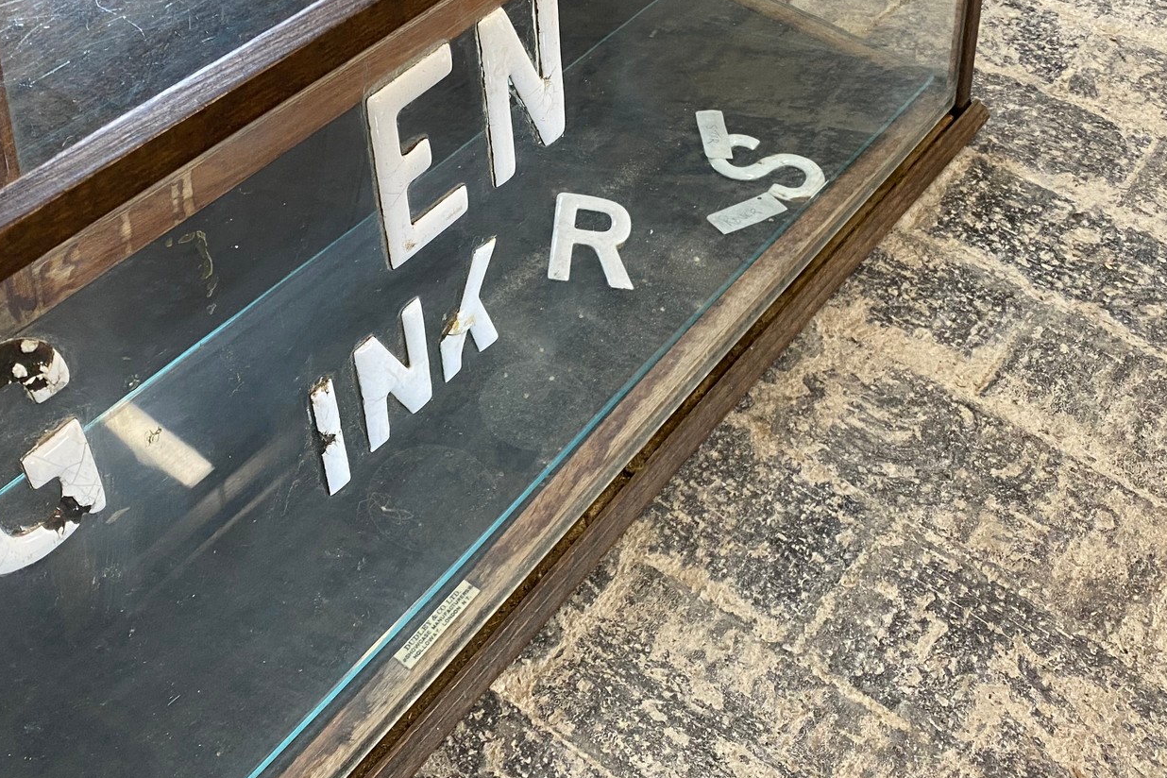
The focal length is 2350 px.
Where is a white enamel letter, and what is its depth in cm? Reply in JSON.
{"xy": [35, 464], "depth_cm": 146.1}
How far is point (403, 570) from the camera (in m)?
1.839
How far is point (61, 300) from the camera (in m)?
1.429
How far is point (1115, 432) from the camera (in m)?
2.183
